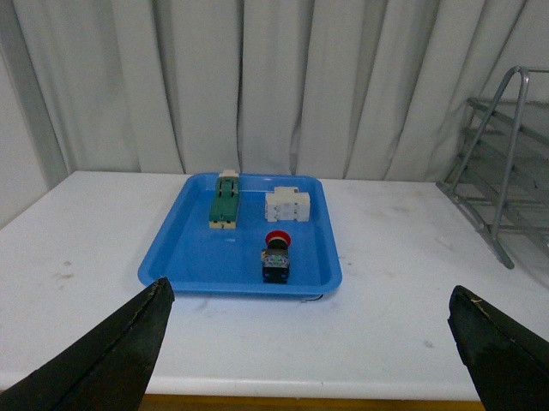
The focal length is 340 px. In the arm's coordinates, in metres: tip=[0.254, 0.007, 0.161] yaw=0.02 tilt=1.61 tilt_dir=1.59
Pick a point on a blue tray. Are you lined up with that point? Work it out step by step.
Blue tray: at (204, 260)
Where the gripper would land if lowered straight down: below the image
Offset right in the image ≈ -0.104 m
Offset up in the image ≈ 0.334 m
Image right, in the arm's axes = (cos(yaw), sin(yaw)) = (cos(0.02), sin(0.02)) = (1.000, 0.020)
Image up, in the arm's axes = (-sin(yaw), cos(yaw)) = (-0.020, 1.000)
Move = offset right × image right + offset up × image up = -0.104 × (1.000, 0.020) + 0.334 × (-0.020, 1.000) = (-0.111, 0.332) m
Goal = tip + move = (0.254, 0.007) + (-0.111, 0.332) = (0.143, 0.339) m
Distance to move = √((-0.111)² + 0.332²) = 0.350 m
Lined up (within 0.02 m)? 0.350 ≥ 0.02, so no
